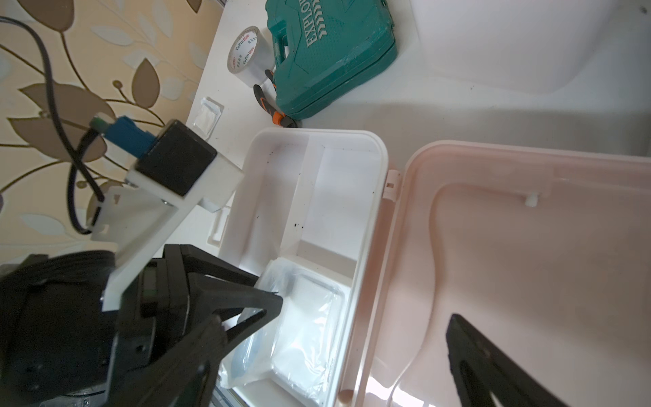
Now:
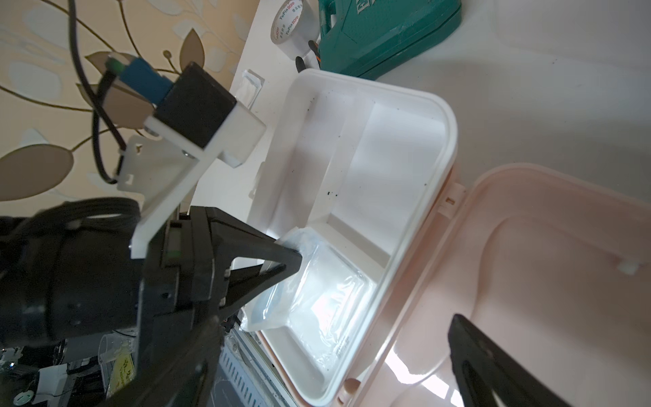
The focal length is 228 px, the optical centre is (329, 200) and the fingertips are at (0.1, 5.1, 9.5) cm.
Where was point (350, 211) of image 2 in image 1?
[317, 234]
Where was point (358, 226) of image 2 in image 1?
[326, 244]
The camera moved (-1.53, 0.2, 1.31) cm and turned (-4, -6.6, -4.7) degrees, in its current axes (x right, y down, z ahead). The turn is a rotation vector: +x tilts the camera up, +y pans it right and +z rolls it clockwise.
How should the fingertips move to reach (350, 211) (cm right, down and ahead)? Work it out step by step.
Same point in image 1: (317, 234)
Lens distortion: small
Corrected for the turn = (317, 234) rotated by (4, 6.6, 4.7) degrees = (341, 218)
Parallax in x = 341 - 350 = -9 px, too small to triangulate
Depth ≈ 19.4 cm
Right of the camera = (x - centre x) × depth / focal length = (350 - 329) × 19.4 / 228 = 1.8 cm
Down from the camera = (y - centre y) × depth / focal length = (211 - 200) × 19.4 / 228 = 0.9 cm
Offset = (right, down, depth) - fingertips = (1.8, 0.9, 19.4) - (0.1, 5.1, 9.5) = (1.7, -4.2, 9.9) cm
Between the fingers? no
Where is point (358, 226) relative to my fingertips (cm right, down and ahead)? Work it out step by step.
Same point in image 1: (326, 244)
Lens distortion: small
Corrected for the turn = (326, 244) rotated by (4, 6.6, 4.7) degrees = (349, 229)
Parallax in x = 349 - 358 = -9 px, too small to triangulate
Depth ≈ 18.7 cm
Right of the camera ≈ 2.3 cm
Down from the camera ≈ 2.0 cm
Offset = (right, down, depth) - fingertips = (2.3, 2.0, 18.7) - (0.1, 5.1, 9.5) = (2.2, -3.1, 9.2) cm
Between the fingers? no
